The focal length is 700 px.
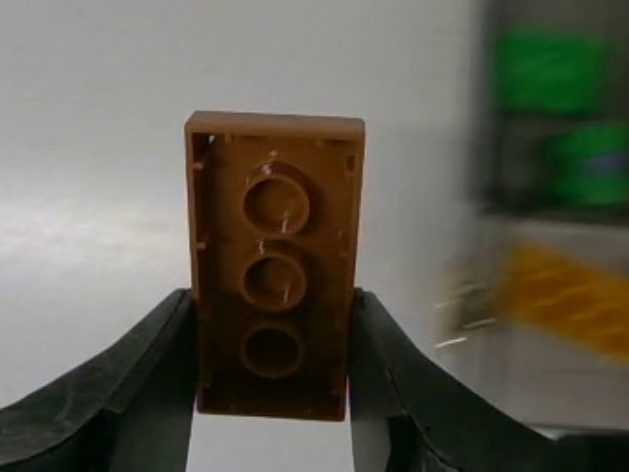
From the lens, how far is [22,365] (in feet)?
1.062

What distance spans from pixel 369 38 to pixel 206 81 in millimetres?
77

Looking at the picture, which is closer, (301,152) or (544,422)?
(301,152)

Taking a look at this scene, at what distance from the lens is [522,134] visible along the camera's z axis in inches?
11.85

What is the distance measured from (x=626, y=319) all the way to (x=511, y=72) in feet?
0.372

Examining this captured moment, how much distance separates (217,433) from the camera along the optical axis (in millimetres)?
326

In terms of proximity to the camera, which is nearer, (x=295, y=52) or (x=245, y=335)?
(x=245, y=335)

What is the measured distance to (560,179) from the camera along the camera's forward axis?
283 mm

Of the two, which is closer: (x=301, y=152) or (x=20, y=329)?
(x=301, y=152)

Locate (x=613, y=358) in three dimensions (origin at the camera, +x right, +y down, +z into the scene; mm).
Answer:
(122, 50, 290)

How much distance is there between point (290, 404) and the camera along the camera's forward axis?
0.491 ft

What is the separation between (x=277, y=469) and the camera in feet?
1.072

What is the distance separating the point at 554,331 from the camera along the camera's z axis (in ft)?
0.948

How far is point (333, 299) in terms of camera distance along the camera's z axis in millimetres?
137

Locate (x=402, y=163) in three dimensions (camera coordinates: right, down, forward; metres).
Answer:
(0.040, -0.033, 0.321)

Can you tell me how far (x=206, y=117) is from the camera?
0.406 feet

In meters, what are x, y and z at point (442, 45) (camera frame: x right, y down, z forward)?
(0.058, -0.087, 0.319)

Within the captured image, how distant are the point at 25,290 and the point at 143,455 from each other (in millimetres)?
251

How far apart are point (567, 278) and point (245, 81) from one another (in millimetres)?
163

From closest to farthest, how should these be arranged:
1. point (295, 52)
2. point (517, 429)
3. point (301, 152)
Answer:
point (517, 429)
point (301, 152)
point (295, 52)

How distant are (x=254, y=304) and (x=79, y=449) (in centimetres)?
6.5

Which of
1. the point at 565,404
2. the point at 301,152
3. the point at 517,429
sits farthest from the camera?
the point at 565,404
